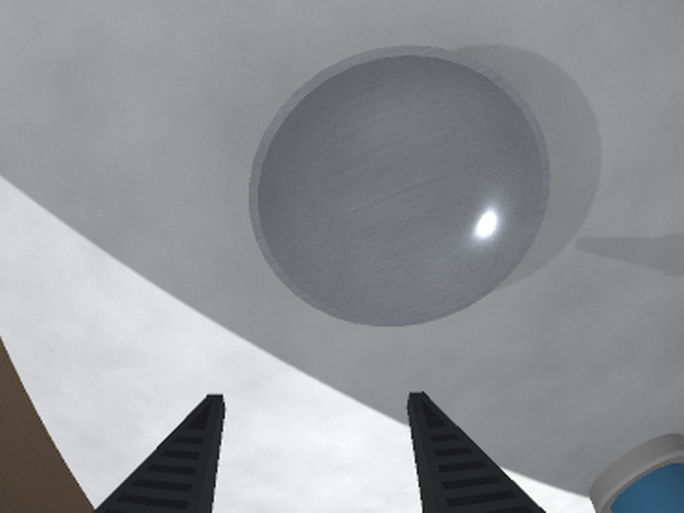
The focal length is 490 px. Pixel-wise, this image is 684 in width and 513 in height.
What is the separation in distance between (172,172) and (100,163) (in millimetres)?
29

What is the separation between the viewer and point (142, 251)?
0.186 m

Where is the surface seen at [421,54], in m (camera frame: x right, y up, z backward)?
(0.023, 0.057, -0.130)

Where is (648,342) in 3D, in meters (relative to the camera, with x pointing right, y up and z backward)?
(0.172, -0.051, -0.237)

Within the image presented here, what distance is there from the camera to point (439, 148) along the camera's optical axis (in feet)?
0.549

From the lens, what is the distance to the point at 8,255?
184 millimetres

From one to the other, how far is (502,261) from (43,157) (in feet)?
0.588

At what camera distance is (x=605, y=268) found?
20.6cm

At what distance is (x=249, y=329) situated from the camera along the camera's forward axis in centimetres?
21.0

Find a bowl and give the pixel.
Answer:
[399, 185]

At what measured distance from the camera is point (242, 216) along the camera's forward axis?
18.1cm

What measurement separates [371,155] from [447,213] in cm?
3.7

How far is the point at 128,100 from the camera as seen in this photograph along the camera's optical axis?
15.4 centimetres

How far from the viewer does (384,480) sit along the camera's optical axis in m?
0.280
